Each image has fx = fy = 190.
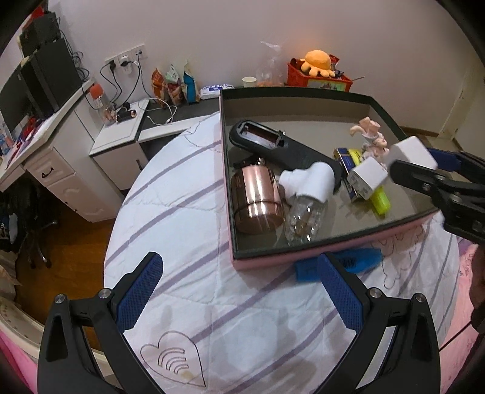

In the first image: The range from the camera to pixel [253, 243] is 18 centimeters.
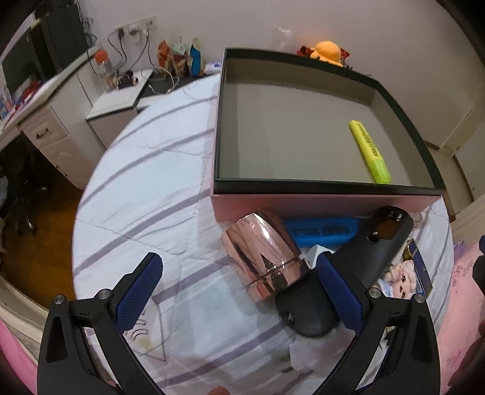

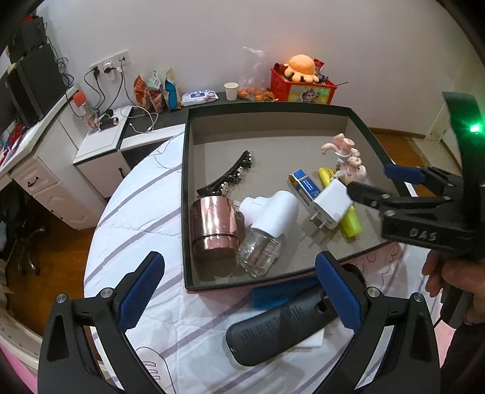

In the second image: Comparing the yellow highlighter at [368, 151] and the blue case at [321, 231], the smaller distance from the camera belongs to the blue case.
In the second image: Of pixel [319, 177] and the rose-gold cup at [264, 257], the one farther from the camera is pixel [319, 177].
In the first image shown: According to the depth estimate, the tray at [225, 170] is 16 centimeters from the camera.
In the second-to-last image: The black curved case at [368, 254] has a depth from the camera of 11 centimeters.
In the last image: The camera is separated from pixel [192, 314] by 16 centimeters.
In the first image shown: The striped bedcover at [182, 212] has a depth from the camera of 21 centimeters.
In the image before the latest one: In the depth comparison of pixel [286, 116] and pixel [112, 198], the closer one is pixel [112, 198].
